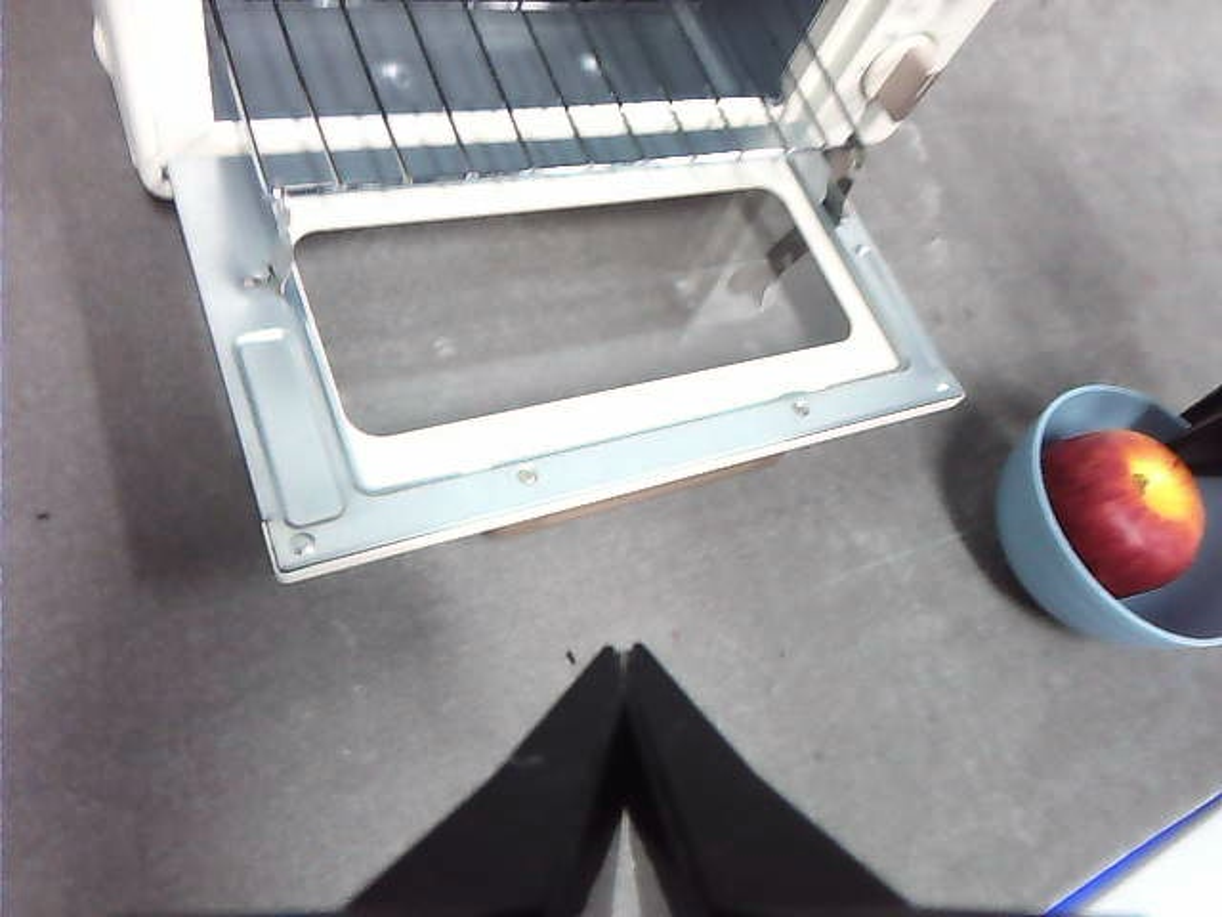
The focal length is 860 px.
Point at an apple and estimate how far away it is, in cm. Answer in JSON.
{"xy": [1121, 491], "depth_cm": 37.1}
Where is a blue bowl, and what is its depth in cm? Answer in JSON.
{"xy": [1180, 612], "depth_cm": 38.6}
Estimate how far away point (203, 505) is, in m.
0.307
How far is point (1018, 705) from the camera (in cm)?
38.1
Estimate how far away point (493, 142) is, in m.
0.369
